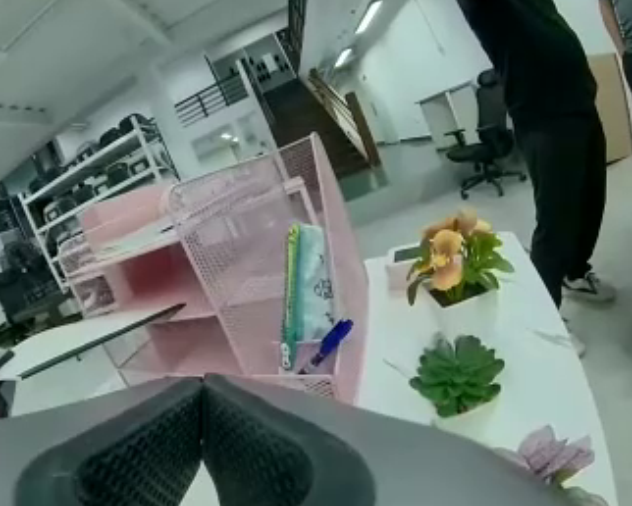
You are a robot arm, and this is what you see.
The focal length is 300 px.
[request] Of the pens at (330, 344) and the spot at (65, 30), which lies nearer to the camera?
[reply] the pens at (330, 344)
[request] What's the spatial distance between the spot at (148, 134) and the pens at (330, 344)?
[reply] about 9.9ft
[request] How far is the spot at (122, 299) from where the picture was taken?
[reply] about 1.4ft
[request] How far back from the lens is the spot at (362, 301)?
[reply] about 1.5ft
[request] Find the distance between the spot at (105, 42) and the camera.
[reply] about 6.4ft
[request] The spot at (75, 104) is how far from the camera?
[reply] about 8.0ft
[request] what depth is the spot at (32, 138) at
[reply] about 8.0ft
